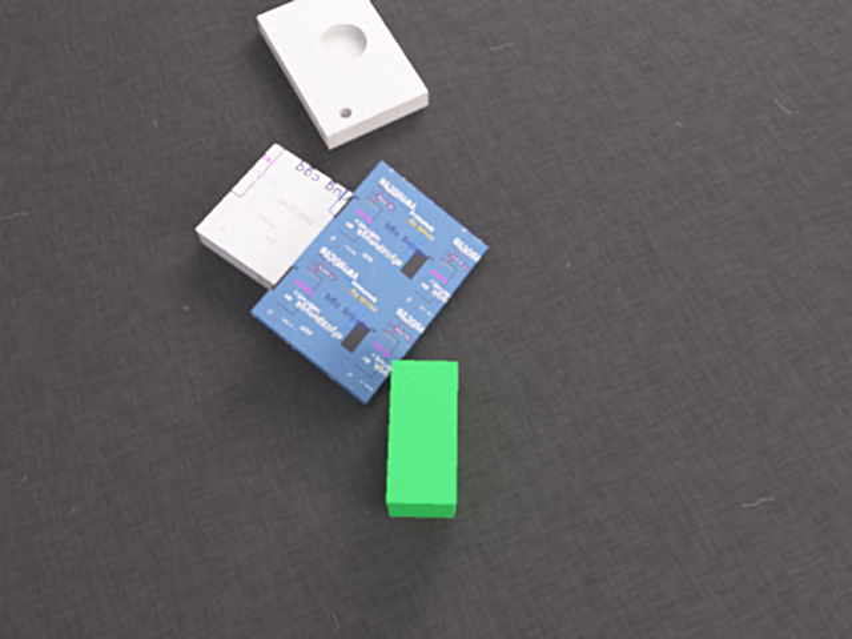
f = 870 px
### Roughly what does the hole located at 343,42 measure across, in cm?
2.9 cm

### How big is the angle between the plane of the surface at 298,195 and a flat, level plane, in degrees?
0 degrees

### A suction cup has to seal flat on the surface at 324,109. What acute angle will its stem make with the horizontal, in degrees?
90 degrees

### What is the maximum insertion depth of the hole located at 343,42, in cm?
0.6 cm

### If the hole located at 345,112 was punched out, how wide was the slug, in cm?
0.8 cm

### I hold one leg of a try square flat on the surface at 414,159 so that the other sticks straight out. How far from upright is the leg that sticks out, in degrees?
0 degrees

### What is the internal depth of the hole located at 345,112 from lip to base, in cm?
0.5 cm

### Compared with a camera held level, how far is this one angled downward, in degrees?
68 degrees

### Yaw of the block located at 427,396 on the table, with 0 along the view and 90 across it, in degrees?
1 degree

